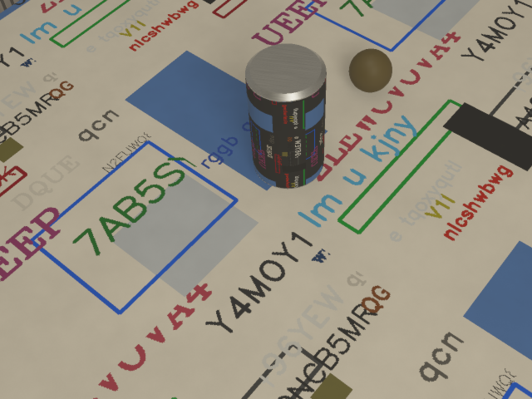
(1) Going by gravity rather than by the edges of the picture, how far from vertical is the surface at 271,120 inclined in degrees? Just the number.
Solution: 0
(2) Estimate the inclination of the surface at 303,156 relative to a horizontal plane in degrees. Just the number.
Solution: 90
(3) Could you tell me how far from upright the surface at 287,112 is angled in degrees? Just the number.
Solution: 0
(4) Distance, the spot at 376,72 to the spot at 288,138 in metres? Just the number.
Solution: 0.148
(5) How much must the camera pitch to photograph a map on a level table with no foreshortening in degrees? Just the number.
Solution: 36
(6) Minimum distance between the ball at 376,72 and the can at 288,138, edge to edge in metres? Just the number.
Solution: 0.074
